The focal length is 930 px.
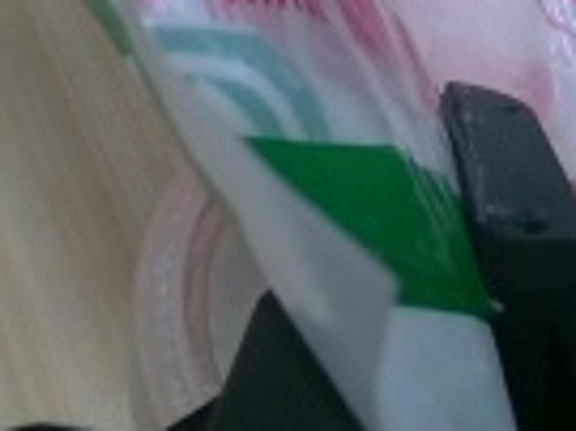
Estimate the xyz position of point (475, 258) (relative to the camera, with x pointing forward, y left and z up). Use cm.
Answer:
(8.0, -1.6, -0.4)

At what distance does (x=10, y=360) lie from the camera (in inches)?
8.37

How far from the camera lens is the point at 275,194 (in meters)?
0.071

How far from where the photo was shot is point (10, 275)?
0.223 metres

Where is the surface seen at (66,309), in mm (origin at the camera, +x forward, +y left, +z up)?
(220, 50, -21)

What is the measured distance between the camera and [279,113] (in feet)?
0.233

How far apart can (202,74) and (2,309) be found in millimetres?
162

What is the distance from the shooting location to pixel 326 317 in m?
0.071

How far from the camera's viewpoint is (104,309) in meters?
0.222

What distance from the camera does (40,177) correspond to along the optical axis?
0.236 m

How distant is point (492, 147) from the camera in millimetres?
91

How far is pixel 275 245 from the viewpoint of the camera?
72 mm

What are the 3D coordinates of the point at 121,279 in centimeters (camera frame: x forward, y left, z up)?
(22.6, 3.9, -1.4)
